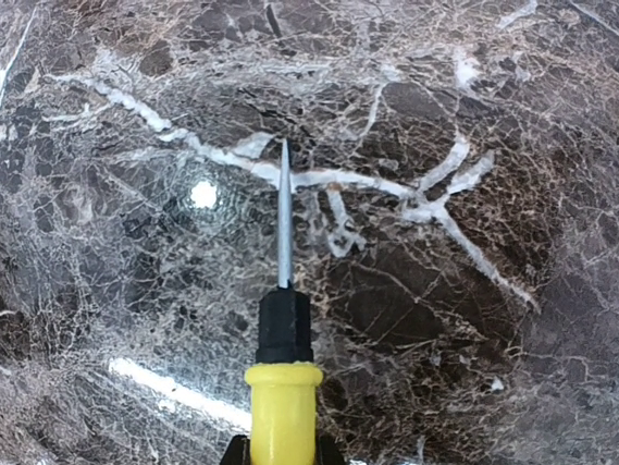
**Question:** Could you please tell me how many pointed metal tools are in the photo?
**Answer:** Just one

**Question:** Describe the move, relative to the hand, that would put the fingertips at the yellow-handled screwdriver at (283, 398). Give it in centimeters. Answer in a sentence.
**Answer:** Getting the fingertips onto the yellow-handled screwdriver at (283, 398) requires moving 0.0 centimeters right, 2.6 centimeters up and 0.3 centimeters back.

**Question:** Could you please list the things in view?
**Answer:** A pointed tool and a veined stone-like surface

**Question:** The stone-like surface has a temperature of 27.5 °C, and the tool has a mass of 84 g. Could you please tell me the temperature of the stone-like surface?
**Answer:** The stone-like surface has a temperature of 27.5 °C.

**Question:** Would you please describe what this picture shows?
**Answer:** A pointed metal tool with a black and yellow handle is seen against a glossy, dark brown marble-like surface with white veins and bright reflections.

